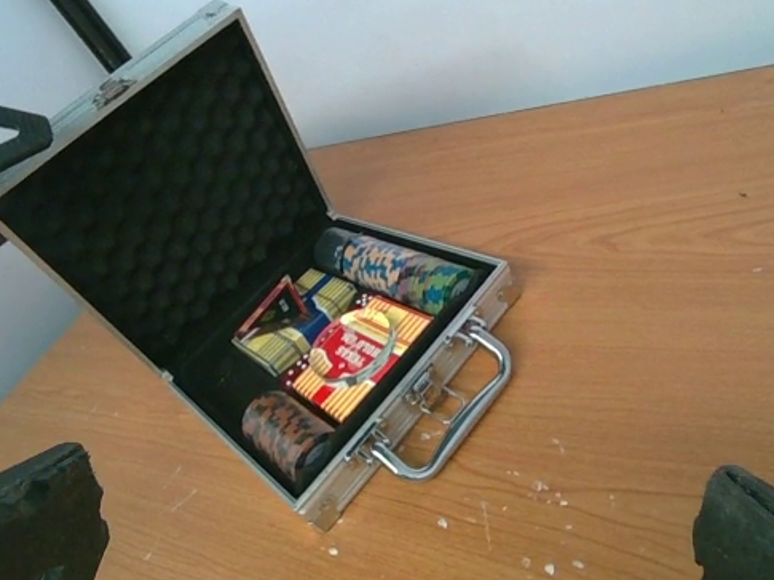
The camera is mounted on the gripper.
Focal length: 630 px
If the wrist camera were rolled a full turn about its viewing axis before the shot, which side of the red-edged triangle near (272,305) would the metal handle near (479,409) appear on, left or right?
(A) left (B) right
(B)
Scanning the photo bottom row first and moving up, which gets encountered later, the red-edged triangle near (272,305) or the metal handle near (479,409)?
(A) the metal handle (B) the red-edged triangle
(B)
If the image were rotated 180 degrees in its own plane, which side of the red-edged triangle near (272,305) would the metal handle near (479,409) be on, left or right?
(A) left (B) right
(A)
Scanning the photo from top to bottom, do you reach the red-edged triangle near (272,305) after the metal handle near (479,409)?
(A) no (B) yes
(A)
